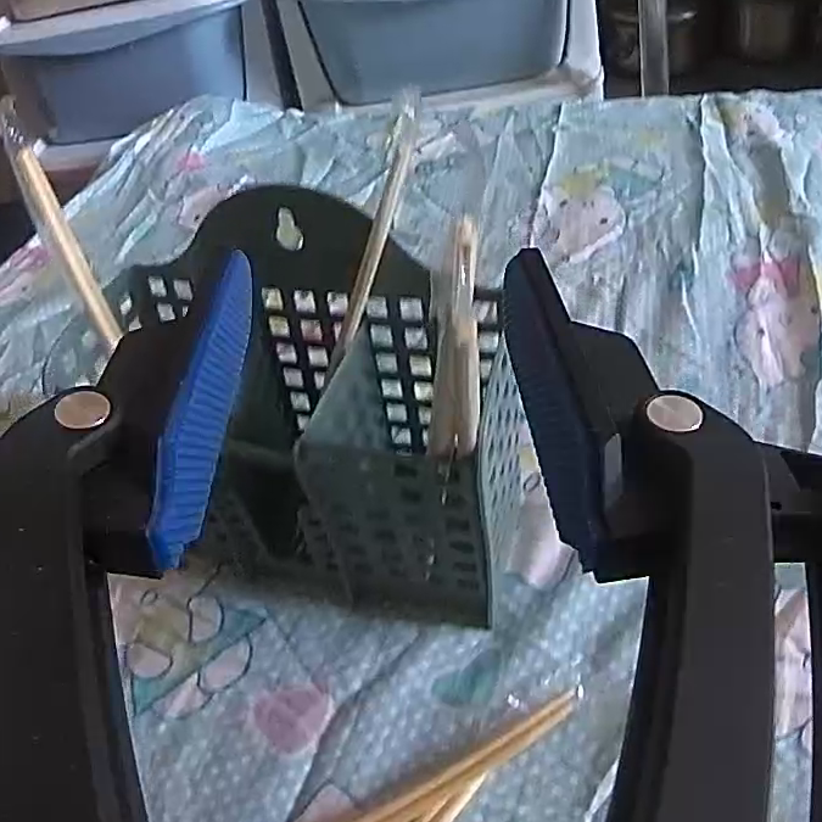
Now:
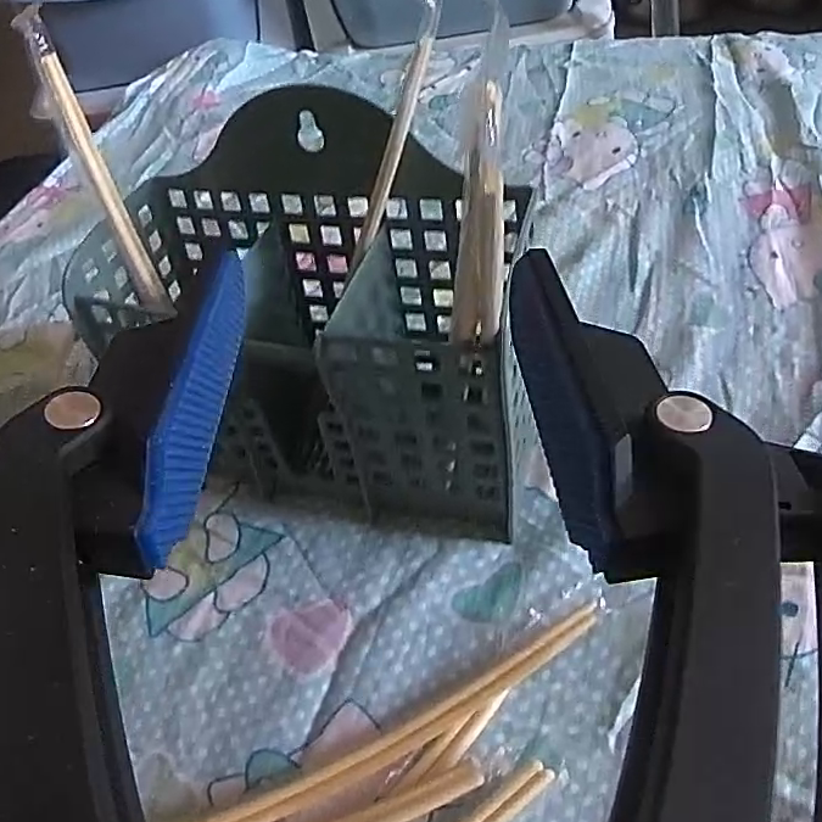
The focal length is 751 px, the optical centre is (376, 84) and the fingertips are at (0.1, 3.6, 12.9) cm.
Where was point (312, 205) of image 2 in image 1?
[292, 300]
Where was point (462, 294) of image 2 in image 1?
[440, 406]
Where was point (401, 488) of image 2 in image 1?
[381, 577]
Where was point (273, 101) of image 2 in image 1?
[251, 199]
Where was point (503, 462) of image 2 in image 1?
[482, 559]
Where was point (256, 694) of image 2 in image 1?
[240, 773]
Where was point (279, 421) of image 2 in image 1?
[259, 512]
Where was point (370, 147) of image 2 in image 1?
[350, 248]
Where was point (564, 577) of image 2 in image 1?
[543, 664]
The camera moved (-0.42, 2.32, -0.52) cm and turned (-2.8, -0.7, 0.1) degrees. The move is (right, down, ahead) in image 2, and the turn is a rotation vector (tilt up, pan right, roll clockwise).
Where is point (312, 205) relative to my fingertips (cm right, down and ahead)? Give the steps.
Match in image 1: (292, 300)
Lens distortion: too large to triangulate
Estimated depth ≈ 30.0 cm
Right of the camera = (x - centre x) · depth / focal length = (312 - 376) · 30.0 / 751 = -2.6 cm
Down from the camera = (y - centre y) · depth / focal length = (205 - 84) · 30.0 / 751 = 4.8 cm
Offset = (right, down, depth) - fingertips = (-2.6, 4.8, 30.0) - (0.1, 3.6, 12.9) = (-2.7, 1.2, 17.1) cm
Between the fingers? no
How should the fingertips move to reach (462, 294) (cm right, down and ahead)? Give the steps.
Match in image 1: (440, 406)
Lens distortion: too large to triangulate
Estimated depth ≈ 21.0 cm
Right of the camera ≈ 2.5 cm
Down from the camera ≈ 6.0 cm
Offset = (right, down, depth) - fingertips = (2.5, 6.0, 21.0) - (0.1, 3.6, 12.9) = (2.4, 2.4, 8.1) cm
Between the fingers? no
